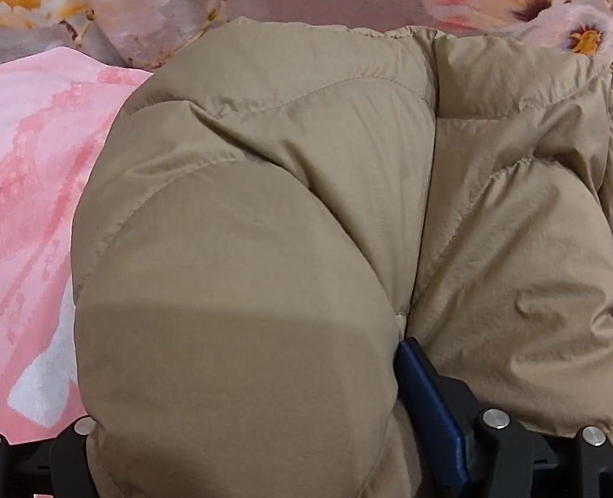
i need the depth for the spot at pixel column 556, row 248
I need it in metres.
roughly 0.101m
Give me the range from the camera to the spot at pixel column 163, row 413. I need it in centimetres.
roughly 6.0cm
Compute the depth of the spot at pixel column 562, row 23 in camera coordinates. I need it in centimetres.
roughly 31.3cm
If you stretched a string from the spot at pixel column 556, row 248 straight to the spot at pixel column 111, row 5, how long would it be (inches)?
roughly 19.5in
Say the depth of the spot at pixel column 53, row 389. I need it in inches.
roughly 6.7in
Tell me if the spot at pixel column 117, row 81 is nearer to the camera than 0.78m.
yes
